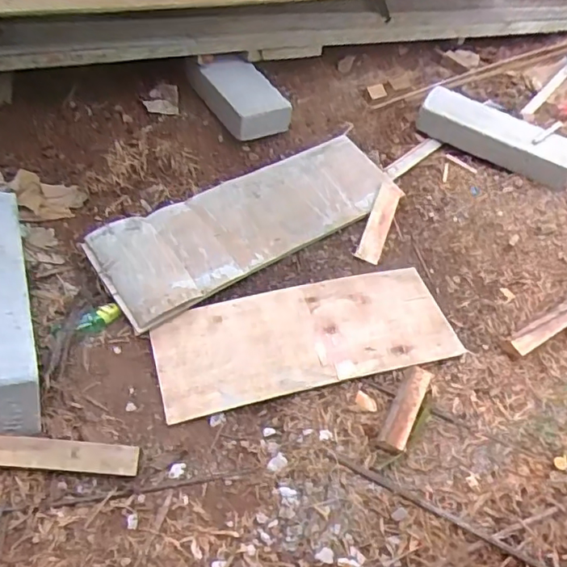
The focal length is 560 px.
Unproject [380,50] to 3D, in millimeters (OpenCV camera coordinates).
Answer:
(361, -865, 2074)

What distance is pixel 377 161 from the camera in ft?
5.845

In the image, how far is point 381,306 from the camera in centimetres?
139.7

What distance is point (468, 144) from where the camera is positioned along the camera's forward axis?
6.169 ft

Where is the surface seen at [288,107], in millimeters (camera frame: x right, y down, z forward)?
(16, -540, 1718)

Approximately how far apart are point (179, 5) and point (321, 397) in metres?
1.108

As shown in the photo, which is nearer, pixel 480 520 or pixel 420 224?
pixel 480 520

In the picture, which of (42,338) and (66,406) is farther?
(42,338)

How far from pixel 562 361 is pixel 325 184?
2.523ft

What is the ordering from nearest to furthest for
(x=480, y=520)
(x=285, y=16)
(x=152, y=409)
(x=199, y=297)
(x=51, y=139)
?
(x=480, y=520), (x=152, y=409), (x=199, y=297), (x=51, y=139), (x=285, y=16)

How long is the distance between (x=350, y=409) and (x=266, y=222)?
550 millimetres

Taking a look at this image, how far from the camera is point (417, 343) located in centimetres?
133.8

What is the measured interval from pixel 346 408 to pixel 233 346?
294 millimetres

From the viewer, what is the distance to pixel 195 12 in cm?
155.4

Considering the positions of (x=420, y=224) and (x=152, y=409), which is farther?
(x=420, y=224)

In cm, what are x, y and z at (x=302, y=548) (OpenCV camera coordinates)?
(3.5, 49.3, 103.9)

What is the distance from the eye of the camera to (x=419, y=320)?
1385mm

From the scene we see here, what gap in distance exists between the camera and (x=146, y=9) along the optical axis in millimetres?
1478

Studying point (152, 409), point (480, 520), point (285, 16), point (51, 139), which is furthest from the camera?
point (285, 16)

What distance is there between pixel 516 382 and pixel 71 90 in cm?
143.8

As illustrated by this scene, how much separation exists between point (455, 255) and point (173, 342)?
81.1 cm

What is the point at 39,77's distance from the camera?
1.524 m

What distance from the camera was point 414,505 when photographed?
110.2 centimetres
